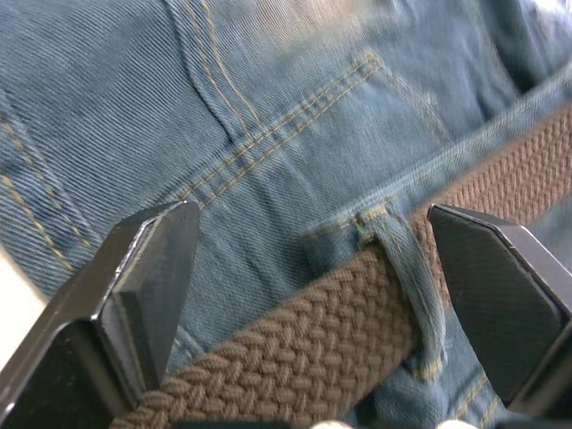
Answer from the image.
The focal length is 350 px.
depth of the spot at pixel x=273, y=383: 3 inches.
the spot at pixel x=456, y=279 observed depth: 3 inches.
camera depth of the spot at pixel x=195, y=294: 4 inches.
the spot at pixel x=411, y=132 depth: 6 inches.
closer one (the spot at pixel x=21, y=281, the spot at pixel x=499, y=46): The spot at pixel x=21, y=281.
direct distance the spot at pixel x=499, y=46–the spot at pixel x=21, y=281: 9 inches.
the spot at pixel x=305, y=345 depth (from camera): 3 inches.
